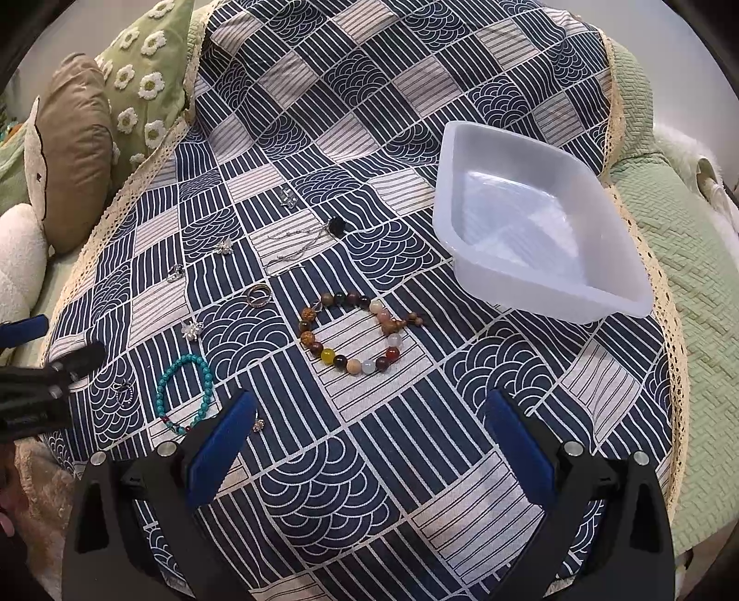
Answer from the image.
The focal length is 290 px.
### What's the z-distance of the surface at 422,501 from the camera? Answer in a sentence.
The depth of the surface at 422,501 is 146 millimetres.

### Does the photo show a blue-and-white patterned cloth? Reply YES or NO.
YES

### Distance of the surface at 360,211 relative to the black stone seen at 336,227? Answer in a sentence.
The distance from the black stone seen at 336,227 to the surface at 360,211 is 43 millimetres.

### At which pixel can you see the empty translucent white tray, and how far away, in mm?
536,222, 292 millimetres

